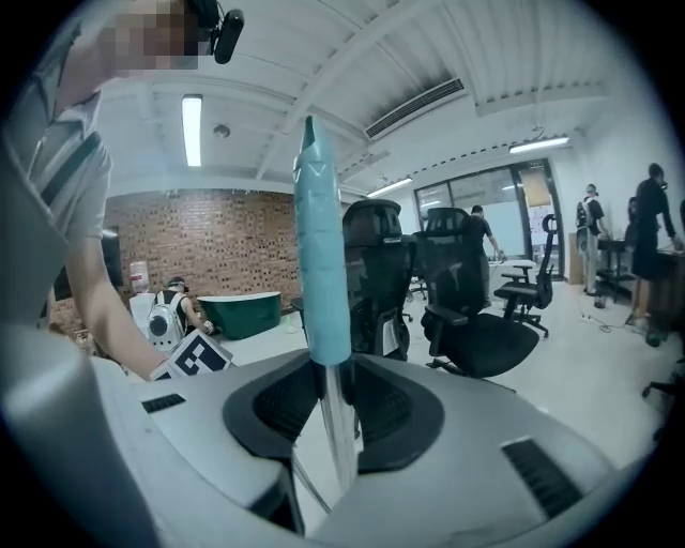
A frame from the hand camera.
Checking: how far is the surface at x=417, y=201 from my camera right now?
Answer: It's 399.6cm away.
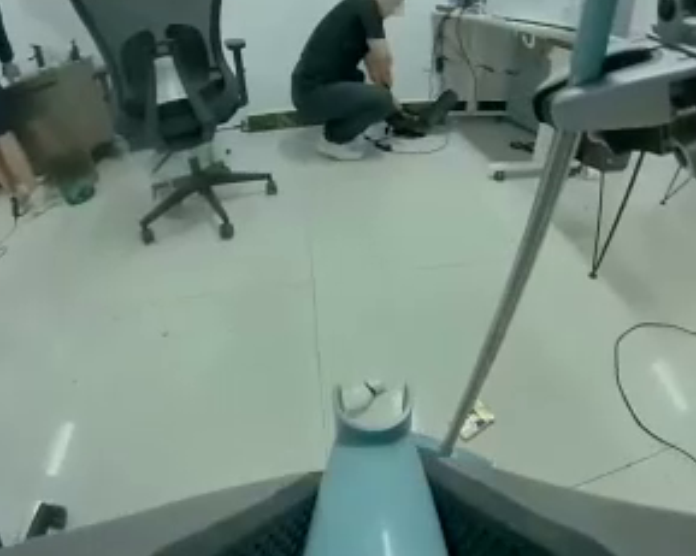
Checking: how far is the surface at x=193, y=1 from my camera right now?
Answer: It's 100.4cm away.
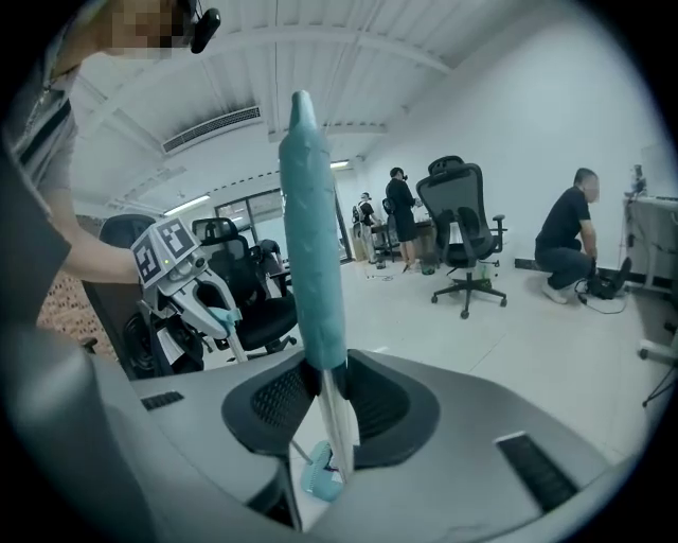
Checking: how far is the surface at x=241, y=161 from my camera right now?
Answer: It's 251.0cm away.
